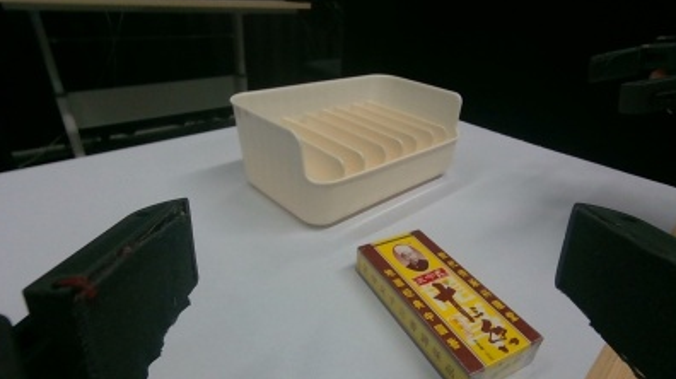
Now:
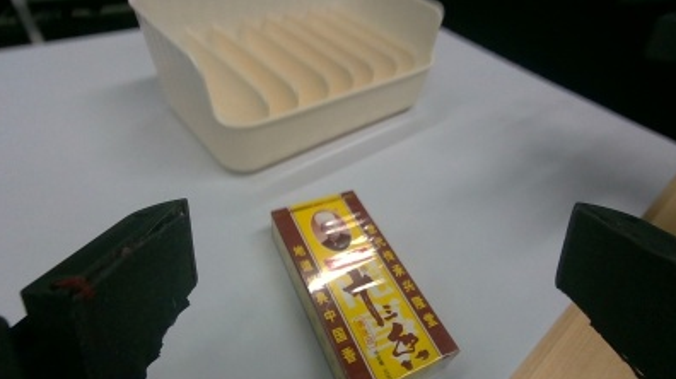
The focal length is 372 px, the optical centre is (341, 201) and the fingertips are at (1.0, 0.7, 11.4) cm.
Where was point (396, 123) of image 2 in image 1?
[436, 186]
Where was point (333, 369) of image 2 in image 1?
[438, 362]
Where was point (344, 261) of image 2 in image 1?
[428, 278]
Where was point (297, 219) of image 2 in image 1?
[381, 251]
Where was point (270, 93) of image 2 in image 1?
[344, 158]
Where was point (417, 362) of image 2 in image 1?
[511, 347]
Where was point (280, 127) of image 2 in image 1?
[353, 185]
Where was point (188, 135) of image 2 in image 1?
[266, 203]
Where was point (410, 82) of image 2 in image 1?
[444, 151]
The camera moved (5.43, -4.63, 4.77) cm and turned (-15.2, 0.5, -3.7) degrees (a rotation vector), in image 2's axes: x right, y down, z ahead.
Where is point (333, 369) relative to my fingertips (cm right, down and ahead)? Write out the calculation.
Same point in image 1: (438, 362)
Lens distortion: small
Corrected for the turn = (438, 362) rotated by (15.2, -0.5, 3.7) degrees = (421, 260)
Disparity in y = 260 - 369 = -109 px
Pixels from centre = 260 - 201 = 59 px
Depth = (focal length * move down - pixels from centre * move ahead) / disparity = (372 * (-4.63) - 59 * 4.77) / (-109) = (-1722.36 - 281.43) / (-109) = -2003.79 / (-109) = 18.4 cm
Right of the camera = (x - centre x) * depth / focal length = (333 - 341) * 18.4 / 372 = -0.4 cm
Down from the camera = (y - centre y) * depth / focal length = (369 - 201) * 18.4 / 372 = 8.3 cm
From the fingertips = (right, down, depth) - fingertips = (-0.4, 8.3, 18.4) - (1.0, 0.7, 11.4) = (-1.4, 7.6, 7.0) cm
If I closed now, would that point be between the fingertips? no
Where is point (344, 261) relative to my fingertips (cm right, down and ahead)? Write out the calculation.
Same point in image 1: (428, 278)
Lens distortion: small
Corrected for the turn = (428, 278) rotated by (15.2, -0.5, 3.7) degrees = (421, 183)
Disparity in y = 183 - 261 = -78 px
Pixels from centre = 183 - 201 = -18 px
Depth = (focal length * move down - pixels from centre * move ahead) / disparity = (372 * (-4.63) - (-18) * 4.77) / (-78) = (-1722.36 - (-85.86)) / (-78) = -1636.5 / (-78) = 21.0 cm
Right of the camera = (x - centre x) * depth / focal length = (344 - 341) * 21.0 / 372 = 0.2 cm
Down from the camera = (y - centre y) * depth / focal length = (261 - 201) * 21.0 / 372 = 3.4 cm
From the fingertips = (right, down, depth) - fingertips = (0.2, 3.4, 21.0) - (1.0, 0.7, 11.4) = (-0.8, 2.7, 9.6) cm
If I closed now, would that point be between the fingertips? no
